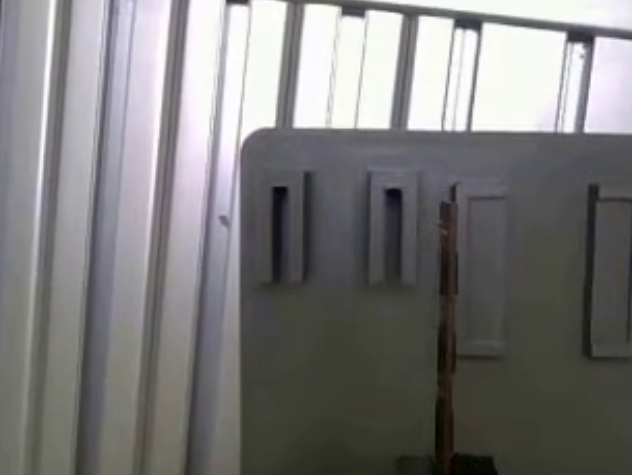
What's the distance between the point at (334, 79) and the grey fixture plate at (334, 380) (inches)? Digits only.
4.1

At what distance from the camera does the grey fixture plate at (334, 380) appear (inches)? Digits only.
11.1

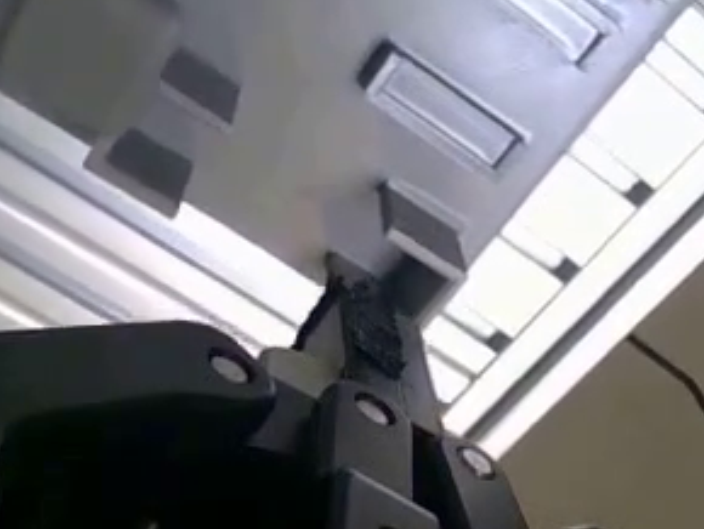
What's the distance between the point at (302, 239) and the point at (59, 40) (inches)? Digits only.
7.1

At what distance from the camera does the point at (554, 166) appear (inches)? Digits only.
14.0

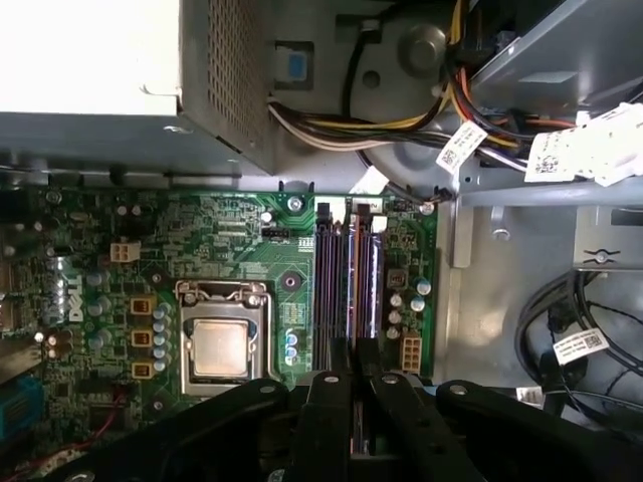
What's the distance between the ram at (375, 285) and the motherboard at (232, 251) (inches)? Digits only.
3.2

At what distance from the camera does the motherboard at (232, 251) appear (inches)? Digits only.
8.7

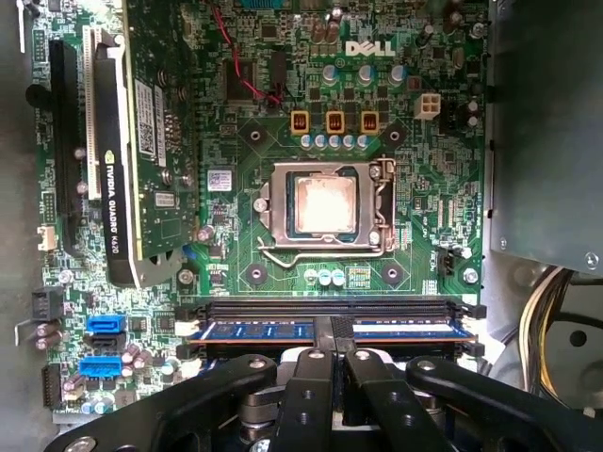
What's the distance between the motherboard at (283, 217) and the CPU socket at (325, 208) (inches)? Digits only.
0.9

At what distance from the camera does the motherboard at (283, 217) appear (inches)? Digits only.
7.9

